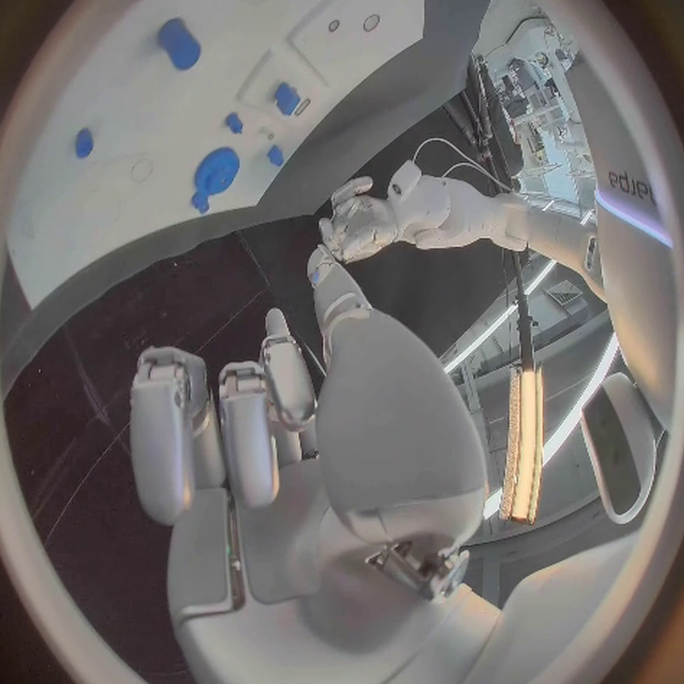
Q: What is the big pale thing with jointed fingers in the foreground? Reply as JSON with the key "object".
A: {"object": "robot hand"}
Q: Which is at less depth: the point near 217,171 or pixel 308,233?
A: point near 217,171
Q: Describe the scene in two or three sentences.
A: A fisheye view shows a pale robot hand in the foreground, with another robotic hand and arm further back. A white surface holding several blue parts is at the upper left, above a dark area. Bright strip lights and cluttered equipment appear on the right.
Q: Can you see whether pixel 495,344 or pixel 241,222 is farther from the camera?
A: pixel 495,344
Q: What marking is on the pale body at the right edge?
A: It has dark lettering, partly cut off and appearing upside down, above a glowing pale violet strip.
